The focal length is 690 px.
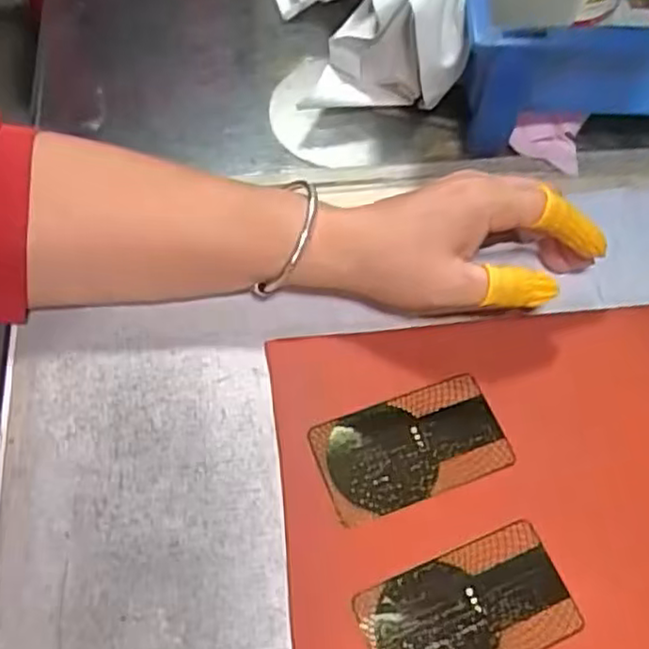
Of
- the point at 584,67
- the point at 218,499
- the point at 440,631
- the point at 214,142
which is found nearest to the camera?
the point at 440,631

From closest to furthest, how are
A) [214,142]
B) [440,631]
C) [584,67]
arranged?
[440,631] → [584,67] → [214,142]

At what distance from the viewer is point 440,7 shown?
1.170 feet

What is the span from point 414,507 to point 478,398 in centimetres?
6.2

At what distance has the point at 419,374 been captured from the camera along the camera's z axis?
33.2cm

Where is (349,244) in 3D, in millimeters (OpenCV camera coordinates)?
(12, -37, 322)

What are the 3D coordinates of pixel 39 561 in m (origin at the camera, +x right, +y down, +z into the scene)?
(-0.120, 0.100, 0.291)

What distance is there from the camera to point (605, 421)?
0.331 m

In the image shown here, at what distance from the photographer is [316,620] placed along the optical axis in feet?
0.925

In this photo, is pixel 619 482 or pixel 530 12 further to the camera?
pixel 530 12

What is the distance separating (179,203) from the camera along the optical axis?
1.033 ft

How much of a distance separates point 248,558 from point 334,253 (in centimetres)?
14.1

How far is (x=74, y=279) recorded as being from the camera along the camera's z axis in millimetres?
335

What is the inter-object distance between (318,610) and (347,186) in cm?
23.3

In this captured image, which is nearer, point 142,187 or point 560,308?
point 142,187

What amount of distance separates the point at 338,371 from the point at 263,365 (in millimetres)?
36

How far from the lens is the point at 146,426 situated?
0.323 metres

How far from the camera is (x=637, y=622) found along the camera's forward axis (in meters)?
0.289

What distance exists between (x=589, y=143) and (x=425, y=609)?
0.295 meters

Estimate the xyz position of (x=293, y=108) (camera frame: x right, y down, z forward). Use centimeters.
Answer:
(-1.9, -13.3, 42.5)

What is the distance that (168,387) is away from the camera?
1.089 ft

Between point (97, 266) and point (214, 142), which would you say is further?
point (214, 142)

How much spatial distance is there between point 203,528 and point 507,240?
0.220 m
